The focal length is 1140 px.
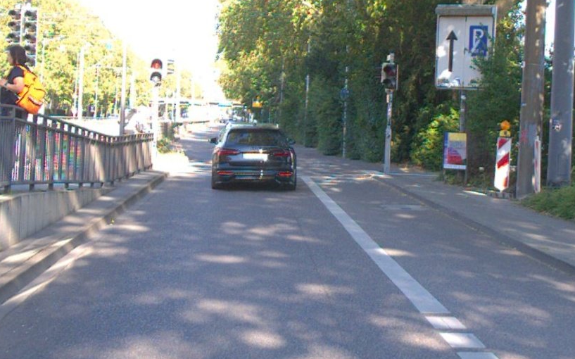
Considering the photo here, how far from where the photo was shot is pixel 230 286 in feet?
36.5

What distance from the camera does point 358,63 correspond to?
45458 millimetres

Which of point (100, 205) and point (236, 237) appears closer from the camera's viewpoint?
point (236, 237)

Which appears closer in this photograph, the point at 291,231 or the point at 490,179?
the point at 291,231

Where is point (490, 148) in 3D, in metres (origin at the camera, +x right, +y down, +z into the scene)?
(4.85, -0.72, 27.14)

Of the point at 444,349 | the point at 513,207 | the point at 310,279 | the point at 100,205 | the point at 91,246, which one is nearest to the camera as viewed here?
the point at 444,349

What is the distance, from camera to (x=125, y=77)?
2610cm

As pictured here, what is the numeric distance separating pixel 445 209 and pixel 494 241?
4401 mm

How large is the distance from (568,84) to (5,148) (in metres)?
13.3

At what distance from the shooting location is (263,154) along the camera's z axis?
78.6 ft

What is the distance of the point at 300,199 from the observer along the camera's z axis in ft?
77.0

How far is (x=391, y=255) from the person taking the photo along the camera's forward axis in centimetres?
1385

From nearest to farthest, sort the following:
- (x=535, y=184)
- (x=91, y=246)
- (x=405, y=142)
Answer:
(x=91, y=246) → (x=535, y=184) → (x=405, y=142)

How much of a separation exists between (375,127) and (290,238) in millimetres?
27125

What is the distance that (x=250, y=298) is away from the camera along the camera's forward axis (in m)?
10.4

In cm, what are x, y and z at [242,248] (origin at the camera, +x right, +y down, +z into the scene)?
(-57, 83, 1449)

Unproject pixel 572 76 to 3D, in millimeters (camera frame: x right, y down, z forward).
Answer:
(6188, -2137, 24692)

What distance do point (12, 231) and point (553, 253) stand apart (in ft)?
20.6

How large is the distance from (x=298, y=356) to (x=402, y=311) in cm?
215

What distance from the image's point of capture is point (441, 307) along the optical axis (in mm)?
9998

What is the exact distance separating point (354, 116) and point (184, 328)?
43.2m

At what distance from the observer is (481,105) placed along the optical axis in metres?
26.7

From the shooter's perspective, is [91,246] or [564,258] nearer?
[564,258]
